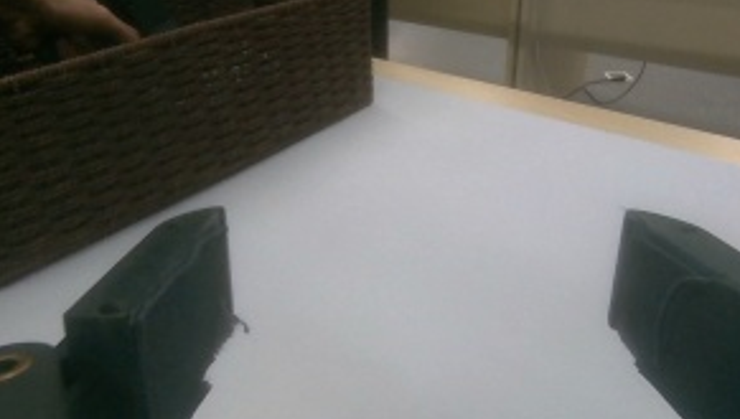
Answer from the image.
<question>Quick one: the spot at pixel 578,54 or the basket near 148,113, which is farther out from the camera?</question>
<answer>the spot at pixel 578,54</answer>
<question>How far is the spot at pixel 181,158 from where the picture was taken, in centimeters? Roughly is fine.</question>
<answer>approximately 42 cm</answer>
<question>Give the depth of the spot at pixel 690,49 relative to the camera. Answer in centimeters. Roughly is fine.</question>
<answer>approximately 140 cm</answer>
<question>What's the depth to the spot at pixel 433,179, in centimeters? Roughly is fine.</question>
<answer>approximately 44 cm</answer>
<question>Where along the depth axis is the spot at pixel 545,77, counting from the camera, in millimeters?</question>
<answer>approximately 1690 mm</answer>
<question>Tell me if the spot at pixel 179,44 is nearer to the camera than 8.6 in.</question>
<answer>nope</answer>
